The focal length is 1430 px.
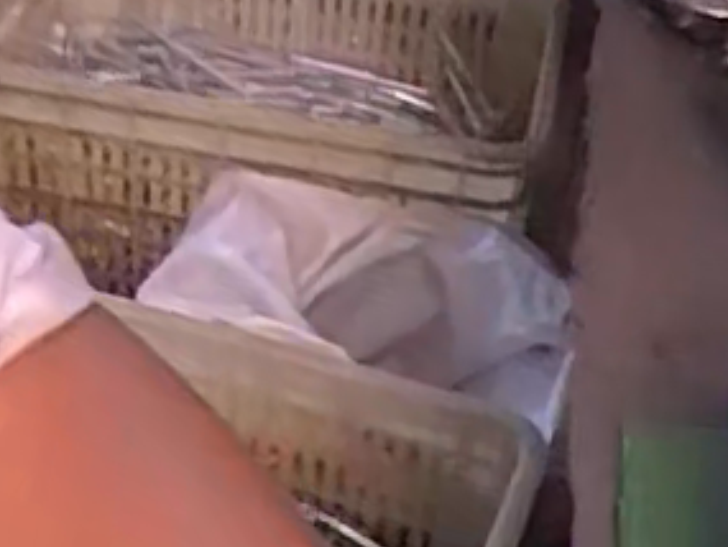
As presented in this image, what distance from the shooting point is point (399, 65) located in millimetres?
1483

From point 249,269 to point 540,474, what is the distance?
0.909 ft

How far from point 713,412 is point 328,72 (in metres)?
1.004

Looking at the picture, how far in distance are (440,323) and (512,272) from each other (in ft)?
0.311

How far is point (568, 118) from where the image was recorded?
142.8cm

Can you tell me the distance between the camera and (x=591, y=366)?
0.505 meters

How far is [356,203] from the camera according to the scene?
3.766 ft

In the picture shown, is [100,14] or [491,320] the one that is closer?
[491,320]

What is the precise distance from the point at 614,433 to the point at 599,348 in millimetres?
52

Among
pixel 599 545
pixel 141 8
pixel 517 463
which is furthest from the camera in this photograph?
pixel 141 8

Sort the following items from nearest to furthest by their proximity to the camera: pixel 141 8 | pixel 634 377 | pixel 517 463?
1. pixel 634 377
2. pixel 517 463
3. pixel 141 8

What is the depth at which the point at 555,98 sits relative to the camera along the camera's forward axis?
1.410 m

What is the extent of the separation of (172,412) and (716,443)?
0.211 m

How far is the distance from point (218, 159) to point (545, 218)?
0.272m

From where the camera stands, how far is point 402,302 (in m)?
1.146

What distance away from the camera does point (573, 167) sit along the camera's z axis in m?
1.123

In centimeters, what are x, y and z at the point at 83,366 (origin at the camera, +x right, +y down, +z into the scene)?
(-6.5, 2.2, 32.9)

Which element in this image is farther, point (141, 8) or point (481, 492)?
point (141, 8)

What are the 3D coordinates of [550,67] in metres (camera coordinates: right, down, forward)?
(0.181, -0.199, 1.398)

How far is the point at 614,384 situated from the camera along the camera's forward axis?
497 millimetres

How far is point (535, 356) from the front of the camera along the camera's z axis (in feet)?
3.535

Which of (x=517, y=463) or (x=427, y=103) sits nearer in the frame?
(x=517, y=463)

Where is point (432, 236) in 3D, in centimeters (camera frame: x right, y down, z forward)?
(5.4, -2.9, 112.3)
